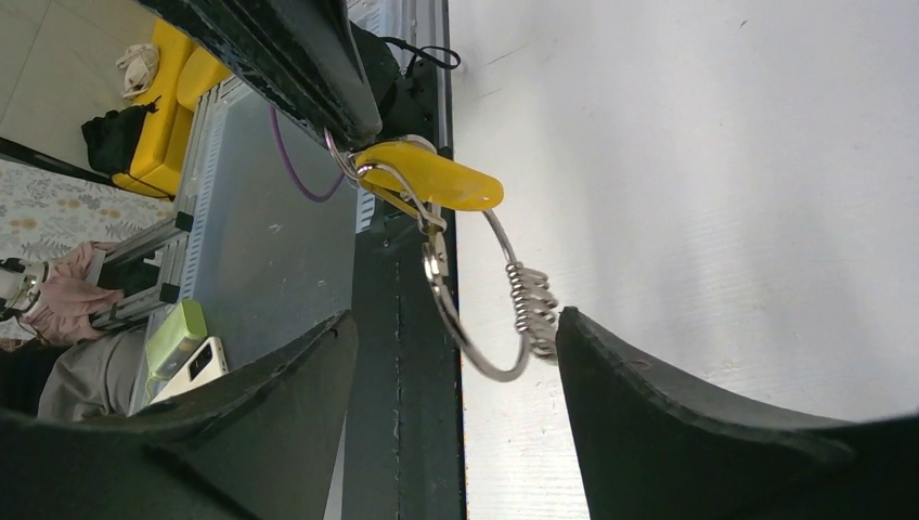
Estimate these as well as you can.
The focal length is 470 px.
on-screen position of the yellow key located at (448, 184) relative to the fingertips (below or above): above
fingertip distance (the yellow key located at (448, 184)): 4.3cm
